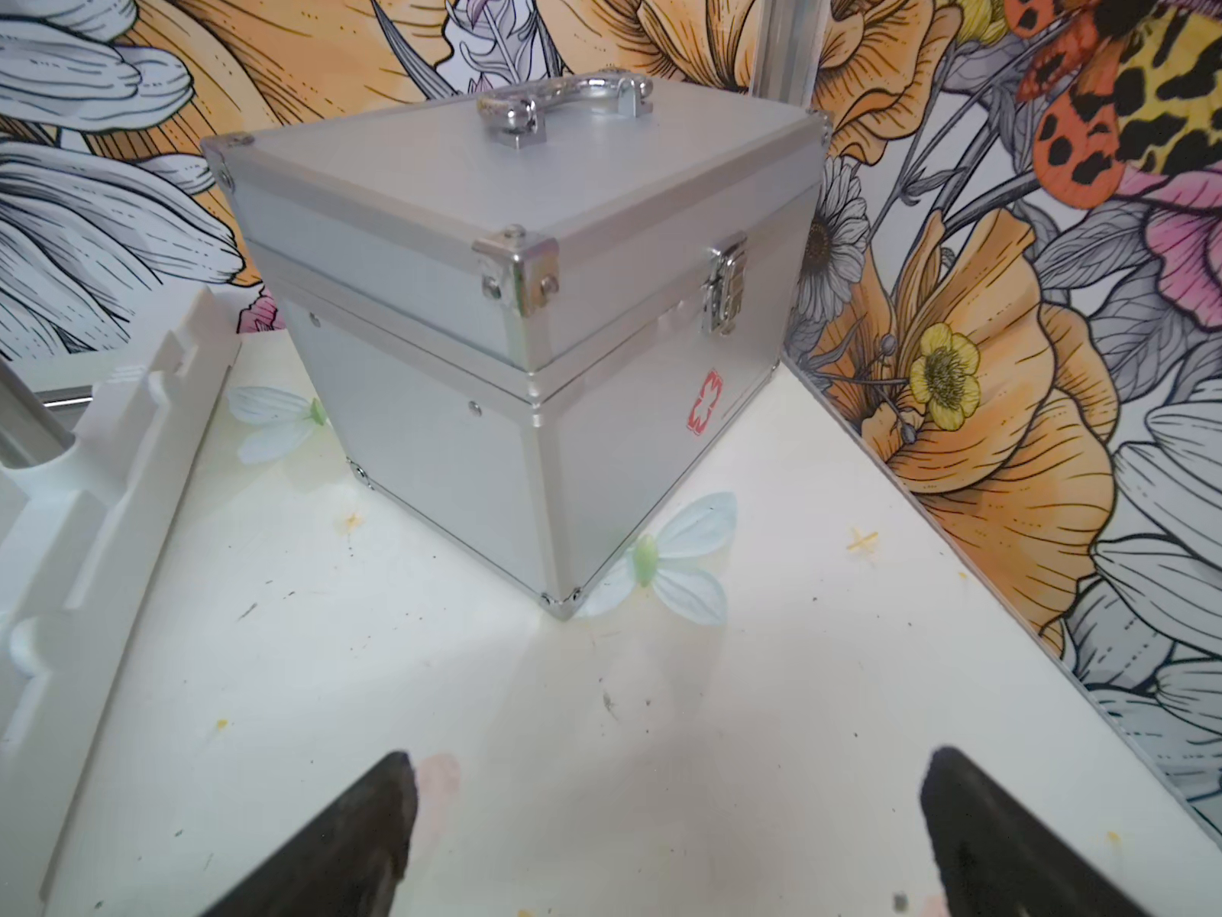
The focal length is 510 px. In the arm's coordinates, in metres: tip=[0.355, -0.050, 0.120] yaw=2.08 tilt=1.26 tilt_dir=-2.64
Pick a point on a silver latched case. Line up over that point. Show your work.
Silver latched case: at (505, 318)
Spot straight below the gripper: (656, 900)
Offset right in the image ~ -0.052 m
Offset up in the image ~ 0.106 m
Image right, in the arm's axes = (cos(yaw), sin(yaw)) = (cos(2.08), sin(2.08)) = (-0.487, 0.873)
Image up, in the arm's axes = (-sin(yaw), cos(yaw)) = (-0.873, -0.487)
Move = offset right * image right + offset up * image up = -0.052 * (-0.487, 0.873) + 0.106 * (-0.873, -0.487) = (-0.067, -0.097) m
Goal = tip + move = (0.355, -0.050) + (-0.067, -0.097) = (0.288, -0.147) m
Length of the move = sqrt((-0.067)**2 + (-0.097)**2) = 0.118 m
Already lined up (within 0.02 m)? 0.118 >= 0.02, so no
